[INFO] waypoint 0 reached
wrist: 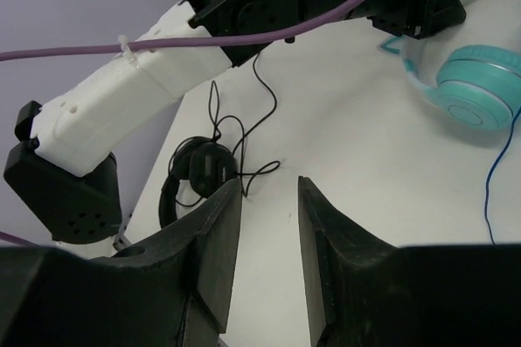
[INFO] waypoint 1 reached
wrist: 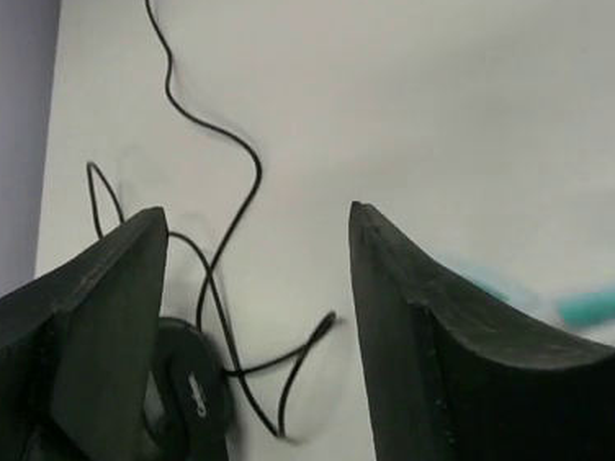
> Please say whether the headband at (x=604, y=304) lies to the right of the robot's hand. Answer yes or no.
Yes
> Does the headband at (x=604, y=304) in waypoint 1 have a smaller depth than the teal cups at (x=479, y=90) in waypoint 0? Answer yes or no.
Yes
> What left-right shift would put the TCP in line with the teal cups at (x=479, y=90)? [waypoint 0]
0.172 meters to the right
